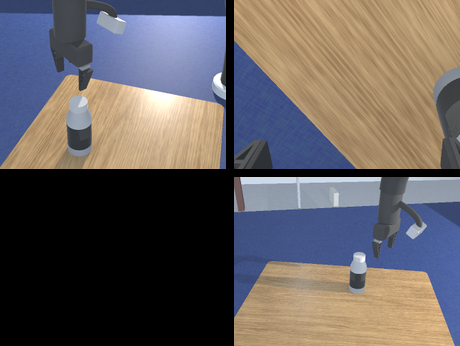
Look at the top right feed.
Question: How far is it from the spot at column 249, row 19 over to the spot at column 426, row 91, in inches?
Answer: 5.2 in.

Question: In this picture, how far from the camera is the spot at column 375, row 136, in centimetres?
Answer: 22.4 cm.

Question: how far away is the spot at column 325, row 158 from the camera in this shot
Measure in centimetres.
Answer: 24.3 cm.

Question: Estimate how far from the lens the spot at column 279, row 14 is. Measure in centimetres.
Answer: 18.5 cm.

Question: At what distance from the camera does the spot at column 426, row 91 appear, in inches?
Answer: 7.8 in.

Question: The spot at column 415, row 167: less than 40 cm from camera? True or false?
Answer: True.

